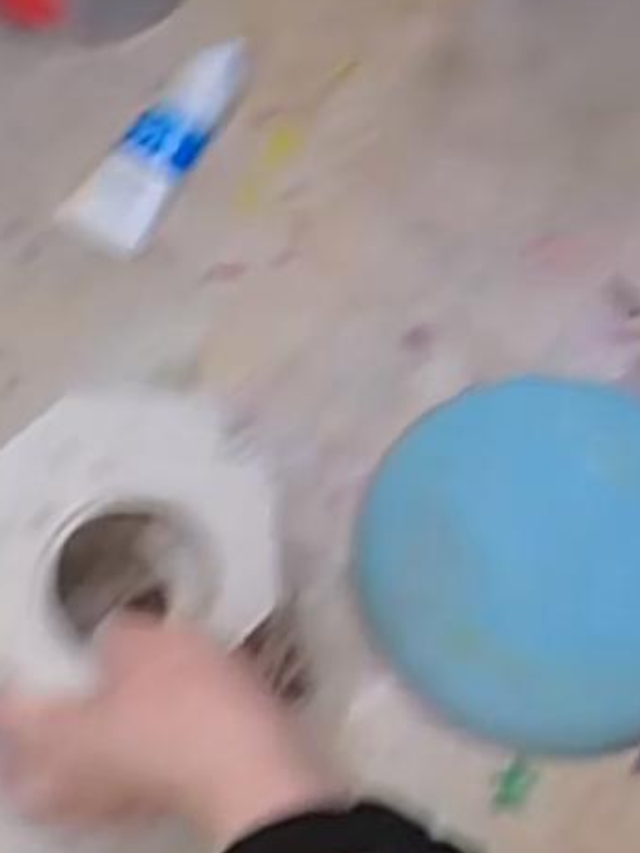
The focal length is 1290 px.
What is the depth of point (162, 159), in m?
0.750
